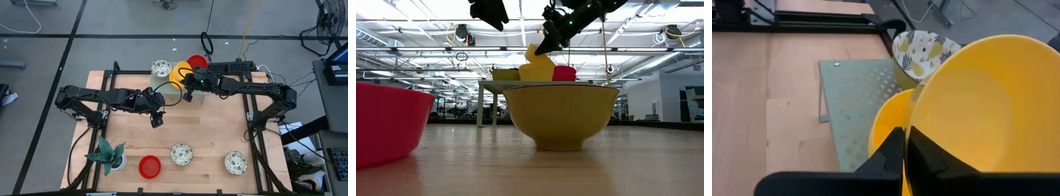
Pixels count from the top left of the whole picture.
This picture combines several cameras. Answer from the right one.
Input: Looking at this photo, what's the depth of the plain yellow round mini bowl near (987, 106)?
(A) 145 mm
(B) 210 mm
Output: A
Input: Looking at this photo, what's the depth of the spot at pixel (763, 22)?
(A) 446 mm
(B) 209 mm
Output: A
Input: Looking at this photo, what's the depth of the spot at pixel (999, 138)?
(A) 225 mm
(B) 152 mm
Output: B
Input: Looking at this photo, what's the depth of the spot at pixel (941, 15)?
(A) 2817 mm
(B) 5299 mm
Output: A
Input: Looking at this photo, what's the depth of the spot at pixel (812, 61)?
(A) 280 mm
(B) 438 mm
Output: B
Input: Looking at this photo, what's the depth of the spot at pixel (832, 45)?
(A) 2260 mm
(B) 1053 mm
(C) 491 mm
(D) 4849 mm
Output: C
